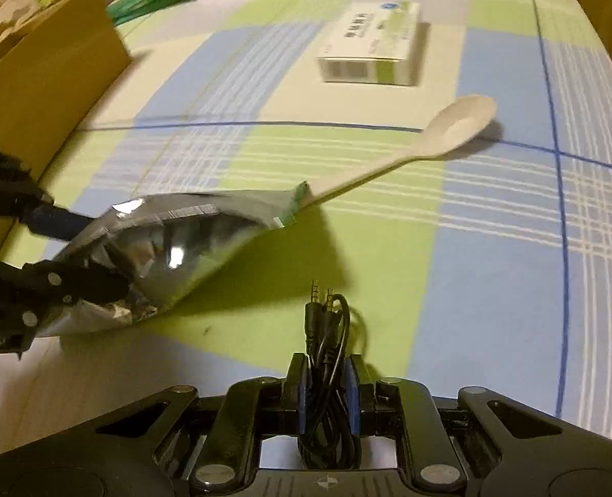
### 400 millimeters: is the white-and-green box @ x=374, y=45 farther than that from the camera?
no

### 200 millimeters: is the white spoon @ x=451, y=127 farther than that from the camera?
yes

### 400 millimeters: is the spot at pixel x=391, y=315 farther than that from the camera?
no

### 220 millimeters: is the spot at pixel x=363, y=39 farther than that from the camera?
yes

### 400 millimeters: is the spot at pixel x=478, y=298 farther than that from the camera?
no

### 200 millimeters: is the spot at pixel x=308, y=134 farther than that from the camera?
yes

